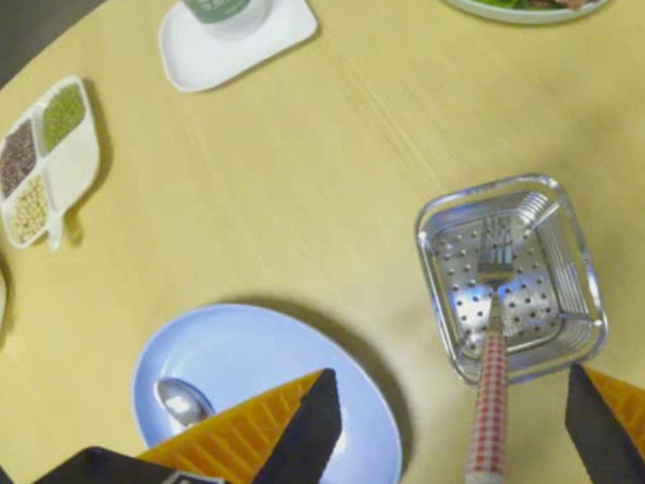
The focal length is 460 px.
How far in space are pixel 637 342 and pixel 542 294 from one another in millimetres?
83

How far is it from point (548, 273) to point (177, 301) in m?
0.280

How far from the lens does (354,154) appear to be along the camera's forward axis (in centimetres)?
34.3

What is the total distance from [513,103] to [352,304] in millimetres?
211

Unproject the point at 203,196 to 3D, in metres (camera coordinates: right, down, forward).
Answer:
(-0.099, -0.039, 0.370)

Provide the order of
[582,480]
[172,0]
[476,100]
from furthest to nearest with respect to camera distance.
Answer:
[172,0], [476,100], [582,480]

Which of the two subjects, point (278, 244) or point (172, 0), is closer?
point (278, 244)

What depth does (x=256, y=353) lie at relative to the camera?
0.324 meters

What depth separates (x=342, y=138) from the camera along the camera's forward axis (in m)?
0.348

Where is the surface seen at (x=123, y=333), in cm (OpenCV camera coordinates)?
(-17.8, 9.1, 37.1)

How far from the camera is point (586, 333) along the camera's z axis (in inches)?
7.75

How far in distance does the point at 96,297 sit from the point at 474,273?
0.323 m

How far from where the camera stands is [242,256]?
352mm

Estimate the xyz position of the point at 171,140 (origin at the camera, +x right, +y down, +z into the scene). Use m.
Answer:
(-0.139, -0.097, 0.389)

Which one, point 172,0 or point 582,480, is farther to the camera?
point 172,0

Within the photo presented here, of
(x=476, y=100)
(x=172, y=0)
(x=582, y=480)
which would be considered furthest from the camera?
(x=172, y=0)

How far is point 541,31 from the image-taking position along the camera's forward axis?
322 mm

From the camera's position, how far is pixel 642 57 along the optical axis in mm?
290

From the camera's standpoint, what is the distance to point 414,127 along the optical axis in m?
0.335

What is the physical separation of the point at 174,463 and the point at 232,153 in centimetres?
31.1

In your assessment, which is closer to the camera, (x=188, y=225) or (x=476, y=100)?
(x=476, y=100)

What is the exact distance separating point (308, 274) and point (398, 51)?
0.716 ft

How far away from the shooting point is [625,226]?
276mm
